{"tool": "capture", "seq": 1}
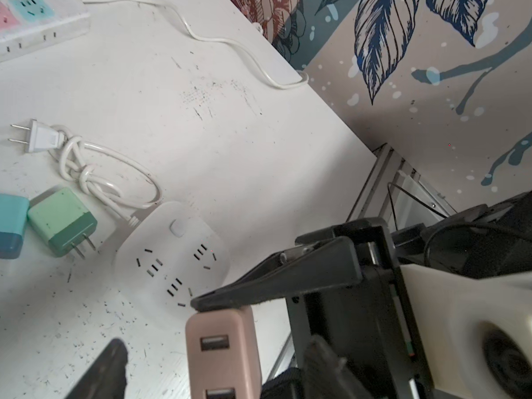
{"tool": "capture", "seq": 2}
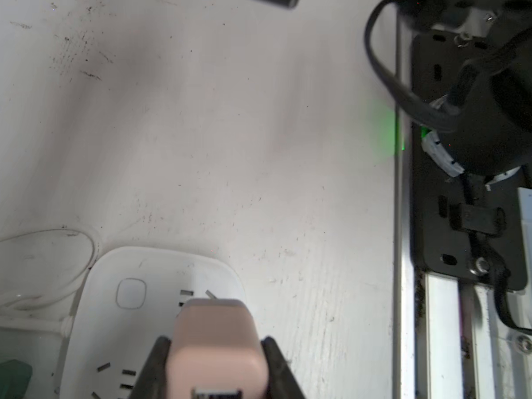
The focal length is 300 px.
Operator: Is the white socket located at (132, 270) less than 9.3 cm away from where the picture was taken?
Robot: no
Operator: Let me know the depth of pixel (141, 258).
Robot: about 17.2 cm
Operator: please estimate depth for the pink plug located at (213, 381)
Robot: about 7.8 cm
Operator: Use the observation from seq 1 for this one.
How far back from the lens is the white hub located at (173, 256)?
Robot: about 28.1 cm
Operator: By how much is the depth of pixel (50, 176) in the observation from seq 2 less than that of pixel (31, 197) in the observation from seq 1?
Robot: 5.0 cm
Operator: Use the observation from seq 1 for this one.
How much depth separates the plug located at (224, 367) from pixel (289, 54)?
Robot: about 50.6 cm
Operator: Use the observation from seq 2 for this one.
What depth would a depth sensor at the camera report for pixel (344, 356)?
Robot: about 21.1 cm
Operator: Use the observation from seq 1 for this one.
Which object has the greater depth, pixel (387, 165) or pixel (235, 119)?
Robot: pixel (387, 165)
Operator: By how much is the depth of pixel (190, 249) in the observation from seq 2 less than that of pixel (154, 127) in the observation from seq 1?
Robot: 14.7 cm
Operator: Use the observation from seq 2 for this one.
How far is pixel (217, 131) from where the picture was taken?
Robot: about 23.5 cm
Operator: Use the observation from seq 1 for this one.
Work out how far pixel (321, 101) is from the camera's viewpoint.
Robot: about 57.8 cm
